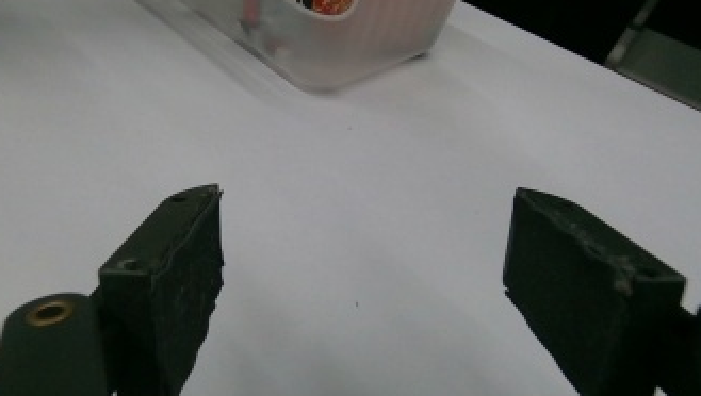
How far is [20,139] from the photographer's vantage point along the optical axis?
0.20 meters

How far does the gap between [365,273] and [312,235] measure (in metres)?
0.03

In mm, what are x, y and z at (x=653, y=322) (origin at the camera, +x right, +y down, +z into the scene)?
(44, 18, 71)

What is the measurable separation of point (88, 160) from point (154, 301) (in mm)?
165

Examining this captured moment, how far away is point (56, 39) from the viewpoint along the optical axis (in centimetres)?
25.9

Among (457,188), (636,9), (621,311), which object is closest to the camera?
(621,311)

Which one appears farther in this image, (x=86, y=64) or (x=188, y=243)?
(x=86, y=64)

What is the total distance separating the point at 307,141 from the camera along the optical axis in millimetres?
243

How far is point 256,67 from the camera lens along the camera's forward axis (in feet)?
0.93

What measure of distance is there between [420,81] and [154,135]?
176 mm

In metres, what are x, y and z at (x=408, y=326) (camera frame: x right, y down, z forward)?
(0.021, 0.049, 0.179)

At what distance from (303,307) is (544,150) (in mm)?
186

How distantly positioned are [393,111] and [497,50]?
5.76 inches

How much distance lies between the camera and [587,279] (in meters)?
0.08

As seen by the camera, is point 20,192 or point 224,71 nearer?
point 20,192

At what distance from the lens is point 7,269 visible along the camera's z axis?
15.8cm

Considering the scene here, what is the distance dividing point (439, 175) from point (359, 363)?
0.379ft

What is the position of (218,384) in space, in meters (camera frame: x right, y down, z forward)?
(-0.043, 0.060, 0.149)

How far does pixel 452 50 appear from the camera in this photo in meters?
0.35

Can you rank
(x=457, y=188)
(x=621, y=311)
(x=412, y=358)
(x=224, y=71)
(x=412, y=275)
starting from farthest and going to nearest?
1. (x=224, y=71)
2. (x=457, y=188)
3. (x=412, y=275)
4. (x=412, y=358)
5. (x=621, y=311)

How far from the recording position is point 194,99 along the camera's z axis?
0.811ft

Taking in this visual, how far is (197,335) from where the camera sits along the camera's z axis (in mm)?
83

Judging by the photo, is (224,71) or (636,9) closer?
(224,71)
